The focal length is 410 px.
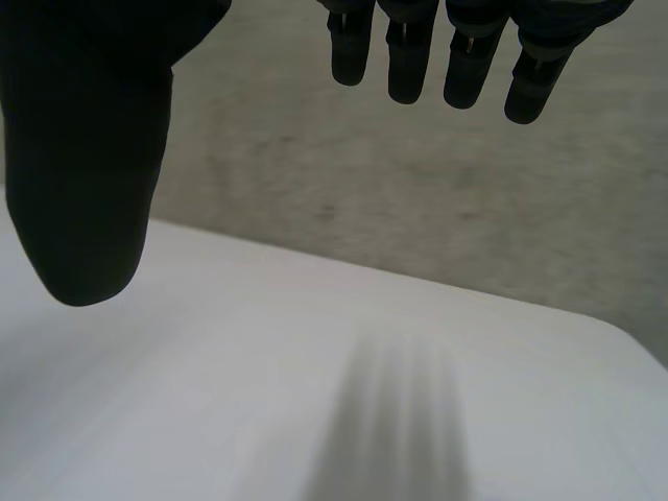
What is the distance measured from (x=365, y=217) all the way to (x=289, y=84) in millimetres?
222

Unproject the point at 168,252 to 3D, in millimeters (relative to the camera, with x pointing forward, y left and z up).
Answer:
(567, 223, -7)

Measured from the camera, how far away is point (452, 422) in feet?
1.032

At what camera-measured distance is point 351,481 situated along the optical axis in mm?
247

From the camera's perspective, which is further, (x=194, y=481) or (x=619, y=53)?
(x=619, y=53)

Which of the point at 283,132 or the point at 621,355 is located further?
the point at 283,132

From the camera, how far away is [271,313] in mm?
442

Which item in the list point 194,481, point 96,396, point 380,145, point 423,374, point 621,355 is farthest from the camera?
point 380,145

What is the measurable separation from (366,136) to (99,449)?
483 mm

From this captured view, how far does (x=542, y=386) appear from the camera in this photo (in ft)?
1.263

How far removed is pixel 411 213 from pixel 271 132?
0.788 feet

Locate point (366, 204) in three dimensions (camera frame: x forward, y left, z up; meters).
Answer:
(0.615, -0.055, 0.064)

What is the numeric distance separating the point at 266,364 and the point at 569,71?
0.509 m

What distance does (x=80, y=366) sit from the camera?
1.014 ft

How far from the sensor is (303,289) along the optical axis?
51.8cm

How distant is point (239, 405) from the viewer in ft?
0.971

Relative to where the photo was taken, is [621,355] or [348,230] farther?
[348,230]

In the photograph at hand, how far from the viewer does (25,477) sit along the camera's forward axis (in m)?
0.216

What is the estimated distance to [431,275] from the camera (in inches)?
24.61

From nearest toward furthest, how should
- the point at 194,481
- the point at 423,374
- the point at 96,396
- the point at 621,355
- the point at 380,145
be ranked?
the point at 194,481
the point at 96,396
the point at 423,374
the point at 621,355
the point at 380,145

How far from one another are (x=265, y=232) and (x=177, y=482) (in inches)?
18.18

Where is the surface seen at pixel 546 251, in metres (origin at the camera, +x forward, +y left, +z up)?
(0.583, -0.308, -0.006)

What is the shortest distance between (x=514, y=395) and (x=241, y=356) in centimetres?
24.3
